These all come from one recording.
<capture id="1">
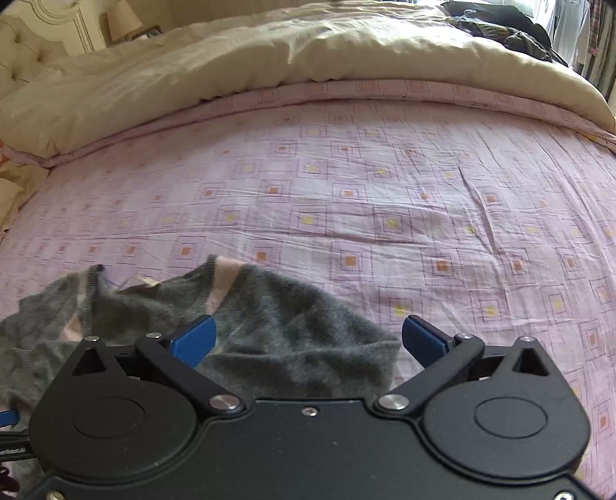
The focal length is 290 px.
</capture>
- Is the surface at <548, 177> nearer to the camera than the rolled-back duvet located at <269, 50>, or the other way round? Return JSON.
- {"value": "surface at <548, 177>"}
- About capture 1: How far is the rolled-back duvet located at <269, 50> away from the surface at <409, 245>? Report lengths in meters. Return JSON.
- {"value_m": 0.395}
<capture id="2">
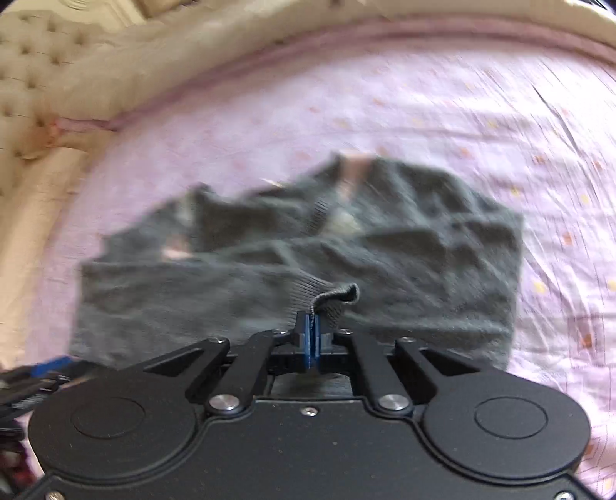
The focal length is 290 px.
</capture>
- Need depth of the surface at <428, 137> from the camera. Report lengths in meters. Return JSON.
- {"value_m": 0.246}
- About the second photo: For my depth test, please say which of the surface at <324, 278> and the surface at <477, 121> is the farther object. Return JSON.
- {"value": "surface at <477, 121>"}
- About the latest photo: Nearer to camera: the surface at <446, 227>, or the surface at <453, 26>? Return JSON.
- {"value": "surface at <446, 227>"}
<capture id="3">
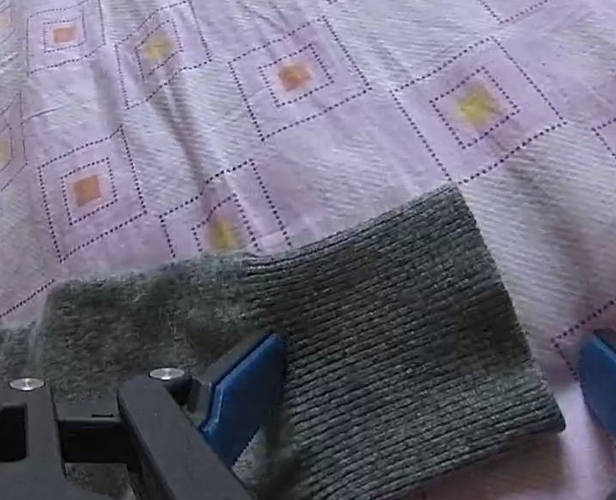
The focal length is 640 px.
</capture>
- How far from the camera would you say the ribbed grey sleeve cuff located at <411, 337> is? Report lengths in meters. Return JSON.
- {"value_m": 0.148}
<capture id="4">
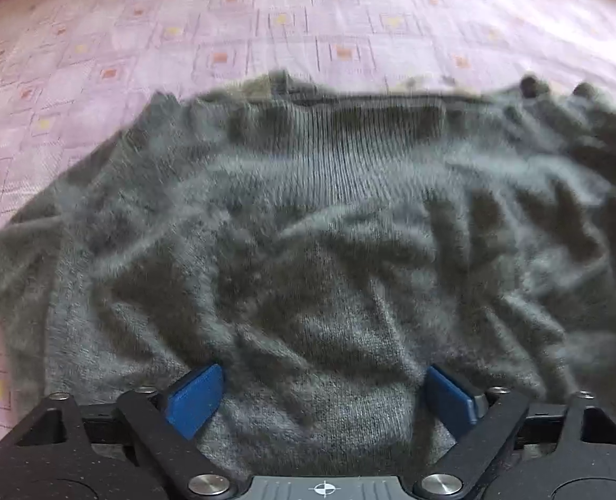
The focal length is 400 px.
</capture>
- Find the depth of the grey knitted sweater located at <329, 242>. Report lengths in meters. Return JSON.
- {"value_m": 0.165}
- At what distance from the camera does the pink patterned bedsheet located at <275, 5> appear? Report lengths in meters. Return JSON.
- {"value_m": 0.267}
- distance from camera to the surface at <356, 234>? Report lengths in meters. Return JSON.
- {"value_m": 0.165}
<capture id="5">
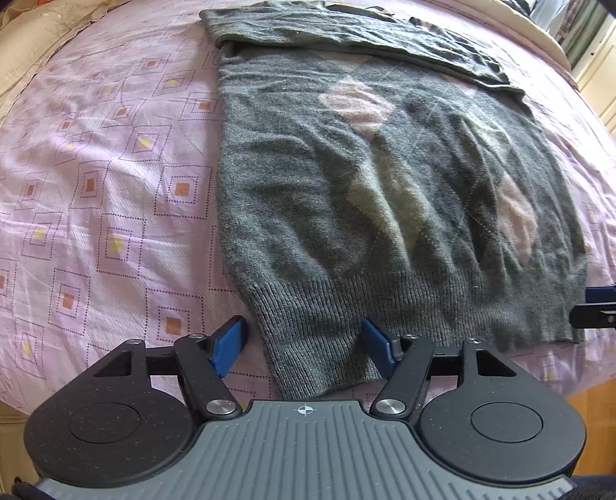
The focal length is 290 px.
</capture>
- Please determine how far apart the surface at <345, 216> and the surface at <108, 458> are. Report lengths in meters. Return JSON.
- {"value_m": 0.164}
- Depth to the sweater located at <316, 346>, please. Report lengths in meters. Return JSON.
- {"value_m": 0.145}
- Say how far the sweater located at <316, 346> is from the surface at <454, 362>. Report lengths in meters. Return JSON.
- {"value_m": 0.077}
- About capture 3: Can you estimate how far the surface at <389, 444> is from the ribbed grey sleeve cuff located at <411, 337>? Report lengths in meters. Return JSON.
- {"value_m": 0.025}
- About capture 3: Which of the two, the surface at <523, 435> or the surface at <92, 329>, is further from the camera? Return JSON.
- {"value": "surface at <92, 329>"}
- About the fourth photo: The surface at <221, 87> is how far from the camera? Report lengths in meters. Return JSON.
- {"value_m": 0.228}
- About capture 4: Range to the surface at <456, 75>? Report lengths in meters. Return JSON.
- {"value_m": 0.233}
